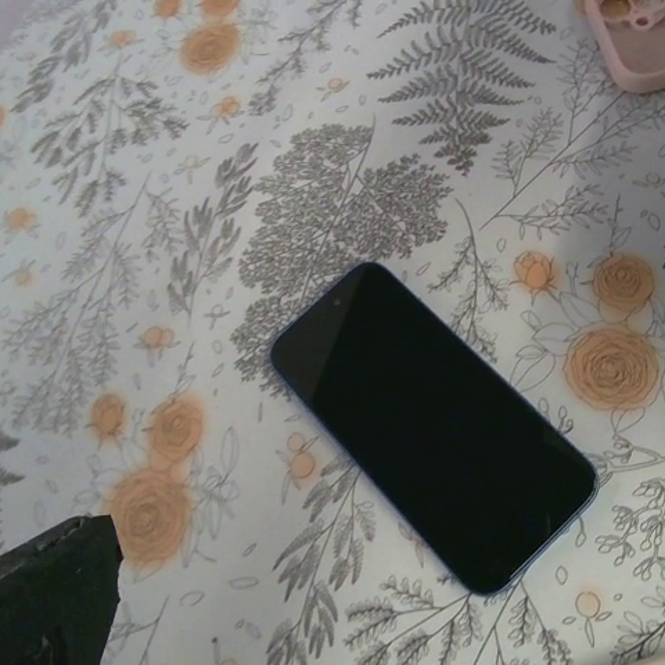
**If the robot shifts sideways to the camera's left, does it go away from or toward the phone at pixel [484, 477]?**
Away from

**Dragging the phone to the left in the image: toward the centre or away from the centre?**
Toward the centre

